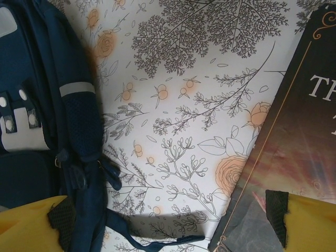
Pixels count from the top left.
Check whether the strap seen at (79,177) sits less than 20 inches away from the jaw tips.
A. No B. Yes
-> B
